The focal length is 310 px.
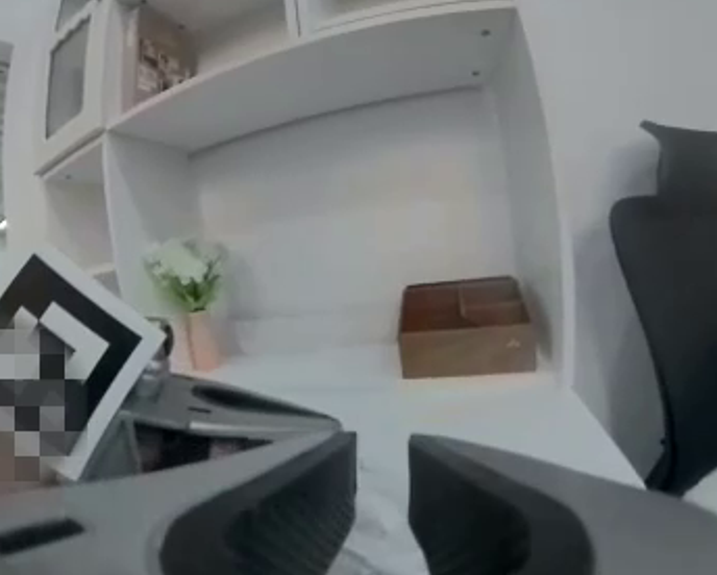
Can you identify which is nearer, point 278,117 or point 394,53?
point 394,53

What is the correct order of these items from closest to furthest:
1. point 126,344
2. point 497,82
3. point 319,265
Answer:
point 126,344 → point 497,82 → point 319,265

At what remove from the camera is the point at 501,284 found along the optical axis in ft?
1.573

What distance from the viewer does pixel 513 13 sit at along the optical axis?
29.5 centimetres

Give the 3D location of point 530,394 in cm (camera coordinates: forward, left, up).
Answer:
(35.8, -21.9, -14.0)

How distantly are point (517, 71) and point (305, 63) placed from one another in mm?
304

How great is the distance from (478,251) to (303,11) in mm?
491

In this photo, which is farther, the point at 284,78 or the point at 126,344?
the point at 284,78

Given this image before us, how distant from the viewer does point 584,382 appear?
1.782ft

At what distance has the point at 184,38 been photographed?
589 millimetres

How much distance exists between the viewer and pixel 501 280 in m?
0.489

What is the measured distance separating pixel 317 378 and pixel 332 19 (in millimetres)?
542

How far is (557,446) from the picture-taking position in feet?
0.851

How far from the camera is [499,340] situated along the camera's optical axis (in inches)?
15.60

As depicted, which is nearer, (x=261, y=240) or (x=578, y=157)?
(x=578, y=157)

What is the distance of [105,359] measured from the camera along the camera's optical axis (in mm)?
100

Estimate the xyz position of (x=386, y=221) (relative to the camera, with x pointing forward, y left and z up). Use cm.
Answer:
(60.5, -5.4, 12.9)

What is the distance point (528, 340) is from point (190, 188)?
2.474ft

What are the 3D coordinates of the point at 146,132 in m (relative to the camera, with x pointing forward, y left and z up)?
(0.519, 0.415, 0.297)

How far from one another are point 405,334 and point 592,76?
62.1 cm

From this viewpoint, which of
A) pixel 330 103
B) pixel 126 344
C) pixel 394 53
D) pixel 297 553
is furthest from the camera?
pixel 330 103

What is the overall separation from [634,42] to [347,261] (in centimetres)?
77.9

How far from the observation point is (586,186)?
0.491 m
